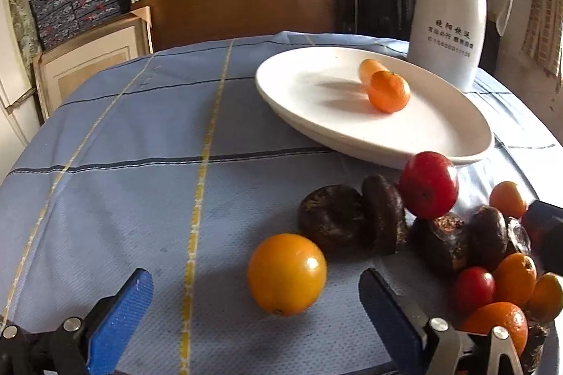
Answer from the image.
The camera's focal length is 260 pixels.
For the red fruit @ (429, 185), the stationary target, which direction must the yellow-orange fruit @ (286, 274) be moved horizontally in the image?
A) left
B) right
B
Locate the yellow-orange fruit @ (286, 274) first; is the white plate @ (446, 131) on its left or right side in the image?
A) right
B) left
A
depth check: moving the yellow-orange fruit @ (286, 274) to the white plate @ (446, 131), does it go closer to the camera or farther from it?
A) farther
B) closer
A
